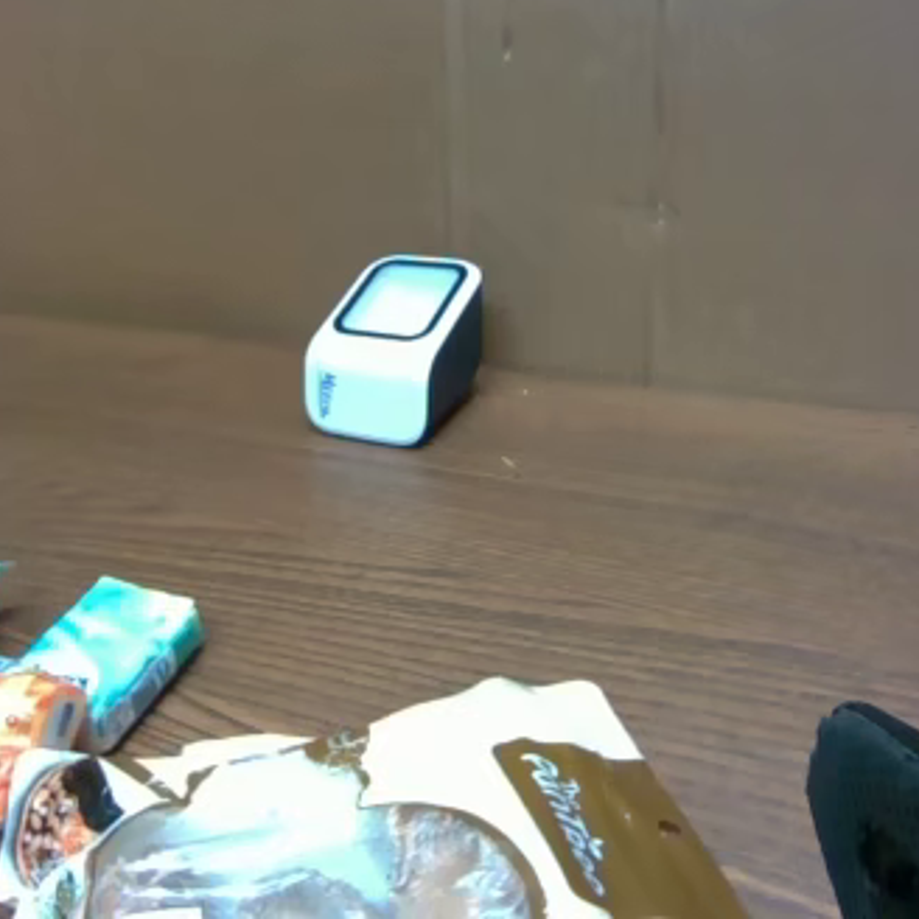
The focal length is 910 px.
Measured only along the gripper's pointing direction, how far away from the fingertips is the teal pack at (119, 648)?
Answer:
0.225 meters
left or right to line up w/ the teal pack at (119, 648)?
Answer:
left
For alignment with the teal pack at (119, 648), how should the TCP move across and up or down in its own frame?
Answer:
left: 0.109 meters / down: 0.172 meters
